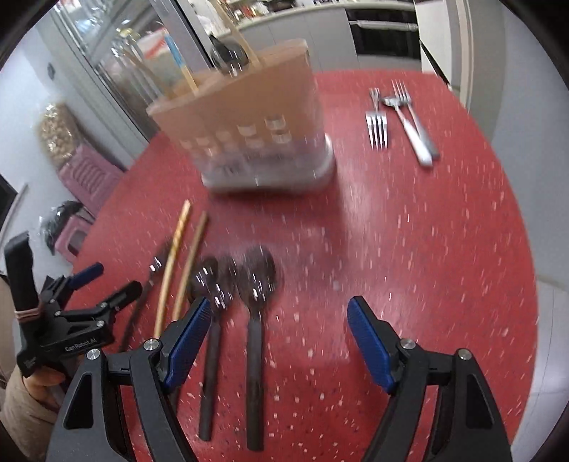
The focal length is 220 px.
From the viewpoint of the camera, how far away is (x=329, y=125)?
0.270 m

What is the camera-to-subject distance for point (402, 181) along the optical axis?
18.5 cm

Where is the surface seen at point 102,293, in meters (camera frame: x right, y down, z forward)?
(-0.272, 0.089, 0.234)

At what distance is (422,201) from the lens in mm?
168

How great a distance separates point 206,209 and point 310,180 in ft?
0.413

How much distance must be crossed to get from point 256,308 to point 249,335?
2.2 cm

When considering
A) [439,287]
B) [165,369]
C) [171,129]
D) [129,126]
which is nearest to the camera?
[165,369]

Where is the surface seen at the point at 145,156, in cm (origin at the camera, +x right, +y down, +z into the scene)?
(-35.4, -19.8, 46.0)

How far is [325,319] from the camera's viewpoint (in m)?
0.143

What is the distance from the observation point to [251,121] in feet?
0.500

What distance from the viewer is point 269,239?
19.5cm

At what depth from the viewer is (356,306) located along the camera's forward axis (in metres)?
0.106

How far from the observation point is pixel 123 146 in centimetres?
91.7

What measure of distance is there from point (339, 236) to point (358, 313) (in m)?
0.084

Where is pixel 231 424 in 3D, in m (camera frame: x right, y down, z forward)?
(-0.038, 0.143, 0.112)

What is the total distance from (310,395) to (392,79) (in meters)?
0.502

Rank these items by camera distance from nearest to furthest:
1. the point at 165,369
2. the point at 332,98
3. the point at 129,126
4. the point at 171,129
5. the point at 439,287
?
1. the point at 165,369
2. the point at 439,287
3. the point at 171,129
4. the point at 332,98
5. the point at 129,126

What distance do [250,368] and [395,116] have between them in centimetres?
33.0

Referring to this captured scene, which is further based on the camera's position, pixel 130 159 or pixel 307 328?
pixel 130 159

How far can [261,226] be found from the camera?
0.675ft

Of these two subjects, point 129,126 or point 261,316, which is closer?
point 261,316

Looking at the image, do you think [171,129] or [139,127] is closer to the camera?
[171,129]

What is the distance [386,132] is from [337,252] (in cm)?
15.9
